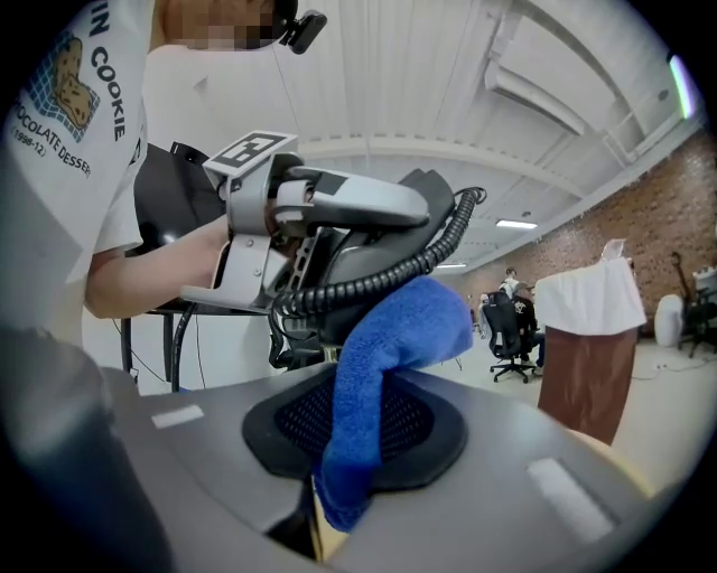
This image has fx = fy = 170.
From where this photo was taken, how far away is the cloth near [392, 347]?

6.6 cm

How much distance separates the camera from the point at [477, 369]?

207.2 cm

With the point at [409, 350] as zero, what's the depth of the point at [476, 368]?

206.4 cm

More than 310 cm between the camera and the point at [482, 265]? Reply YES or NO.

YES

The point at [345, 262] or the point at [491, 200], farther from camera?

The point at [491, 200]

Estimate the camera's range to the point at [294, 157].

11.5 cm

